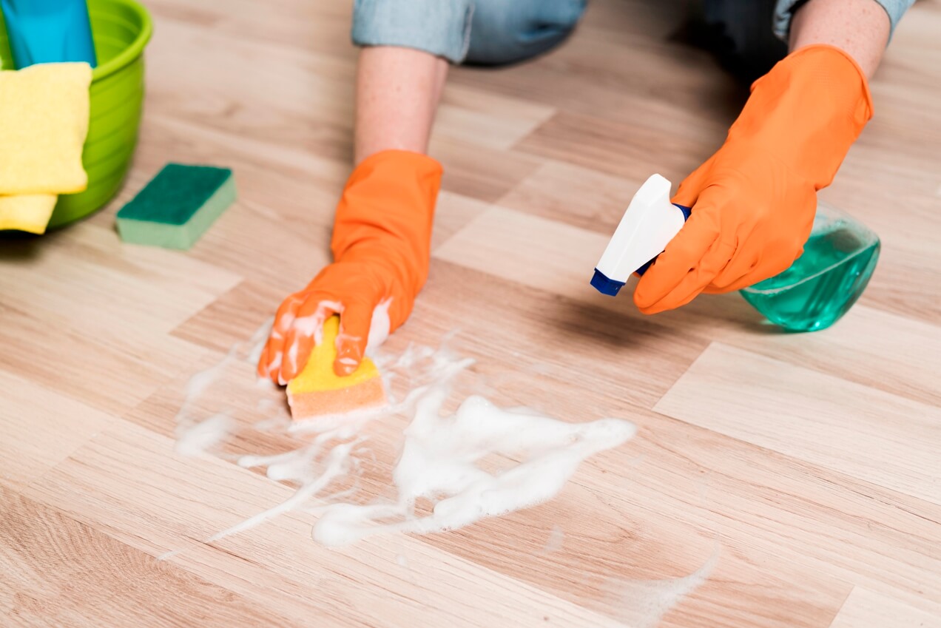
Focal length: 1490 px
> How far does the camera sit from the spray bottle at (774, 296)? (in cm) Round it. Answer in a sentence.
That's 122 centimeters.
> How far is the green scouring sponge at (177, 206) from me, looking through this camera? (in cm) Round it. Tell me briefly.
137 centimeters from the camera.
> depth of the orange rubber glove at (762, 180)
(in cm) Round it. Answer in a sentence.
The camera is 111 centimeters from the orange rubber glove at (762, 180).
